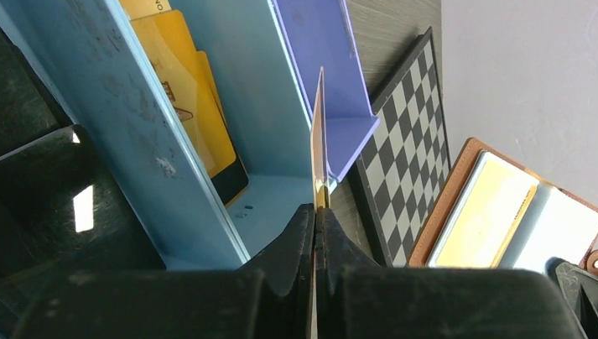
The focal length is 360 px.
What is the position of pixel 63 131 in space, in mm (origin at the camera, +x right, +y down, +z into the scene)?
(-89, -14, 141)

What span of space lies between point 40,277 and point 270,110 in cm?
12.6

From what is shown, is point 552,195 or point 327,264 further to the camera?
point 552,195

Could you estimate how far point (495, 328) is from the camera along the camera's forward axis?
30mm

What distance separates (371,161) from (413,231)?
175 millimetres

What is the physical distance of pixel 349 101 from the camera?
0.26m

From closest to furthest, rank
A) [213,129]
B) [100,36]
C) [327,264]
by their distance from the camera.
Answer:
[327,264] < [100,36] < [213,129]

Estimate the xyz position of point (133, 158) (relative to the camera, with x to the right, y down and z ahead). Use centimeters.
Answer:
(-6.7, -0.5, 15.1)

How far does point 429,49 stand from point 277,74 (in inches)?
16.83

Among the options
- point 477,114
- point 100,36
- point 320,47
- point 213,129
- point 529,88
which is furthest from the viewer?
point 477,114

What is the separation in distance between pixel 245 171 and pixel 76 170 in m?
0.11

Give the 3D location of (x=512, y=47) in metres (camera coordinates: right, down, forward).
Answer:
(0.384, -0.219, 0.624)

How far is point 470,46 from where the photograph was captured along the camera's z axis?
2.175 feet

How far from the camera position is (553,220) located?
0.26m

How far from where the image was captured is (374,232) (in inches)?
16.03

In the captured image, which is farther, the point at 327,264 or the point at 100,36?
the point at 100,36

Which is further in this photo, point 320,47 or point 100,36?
point 320,47

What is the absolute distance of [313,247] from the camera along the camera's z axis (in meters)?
0.10

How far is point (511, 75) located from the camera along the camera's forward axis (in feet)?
2.08

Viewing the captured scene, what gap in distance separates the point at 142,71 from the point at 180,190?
5.0 cm

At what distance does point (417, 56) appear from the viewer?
19.41 inches

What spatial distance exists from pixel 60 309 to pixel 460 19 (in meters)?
0.77

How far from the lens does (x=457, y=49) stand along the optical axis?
676mm
